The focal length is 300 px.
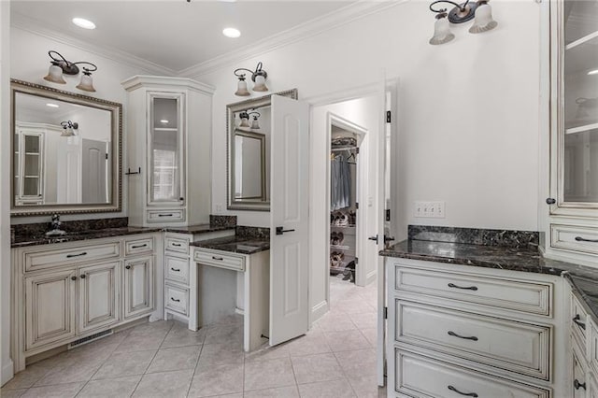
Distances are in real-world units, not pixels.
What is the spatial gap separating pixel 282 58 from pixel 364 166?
184 cm

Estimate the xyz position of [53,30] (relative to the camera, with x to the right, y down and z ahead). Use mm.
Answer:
(-2272, -1562, 2758)

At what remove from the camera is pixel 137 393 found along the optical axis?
1.89 metres

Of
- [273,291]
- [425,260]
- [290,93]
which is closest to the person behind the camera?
[425,260]

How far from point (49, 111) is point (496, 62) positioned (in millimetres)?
3689

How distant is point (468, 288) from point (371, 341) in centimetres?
136

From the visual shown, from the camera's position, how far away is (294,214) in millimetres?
2586

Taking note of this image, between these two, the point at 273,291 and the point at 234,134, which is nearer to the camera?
the point at 273,291

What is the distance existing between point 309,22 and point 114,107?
2243mm

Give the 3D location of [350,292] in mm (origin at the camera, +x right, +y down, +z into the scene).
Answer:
(671, 1214, 3850)

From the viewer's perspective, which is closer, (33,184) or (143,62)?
(33,184)

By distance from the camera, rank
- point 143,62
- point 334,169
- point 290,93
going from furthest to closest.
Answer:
point 334,169
point 143,62
point 290,93

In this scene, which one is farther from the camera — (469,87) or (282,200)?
(282,200)

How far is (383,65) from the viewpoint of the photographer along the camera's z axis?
92.4 inches

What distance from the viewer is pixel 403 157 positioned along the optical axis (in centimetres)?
225

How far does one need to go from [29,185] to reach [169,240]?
4.13ft

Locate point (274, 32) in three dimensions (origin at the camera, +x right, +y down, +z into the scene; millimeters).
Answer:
(-237, -1600, 2855)

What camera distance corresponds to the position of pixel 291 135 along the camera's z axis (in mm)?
2523

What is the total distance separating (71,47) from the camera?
2.92m

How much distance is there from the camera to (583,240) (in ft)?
4.58

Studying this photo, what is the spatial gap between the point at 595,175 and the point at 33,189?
3955 millimetres

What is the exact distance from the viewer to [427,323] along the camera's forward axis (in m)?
1.62

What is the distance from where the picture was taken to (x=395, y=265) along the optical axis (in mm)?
1711
